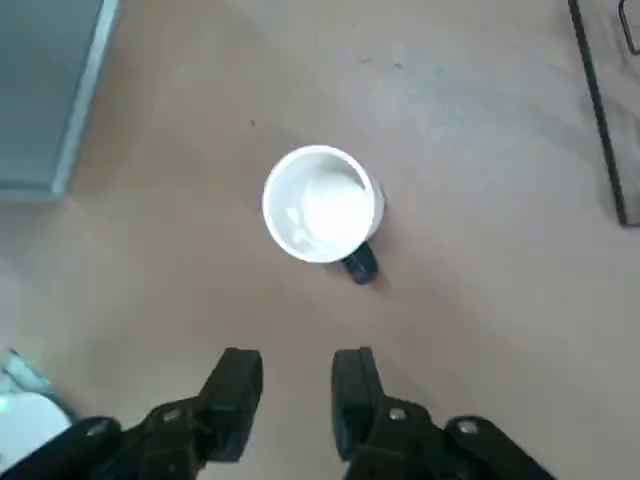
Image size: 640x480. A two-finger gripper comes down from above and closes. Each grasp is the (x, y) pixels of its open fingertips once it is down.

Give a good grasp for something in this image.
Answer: [[327, 174], [328, 139]]

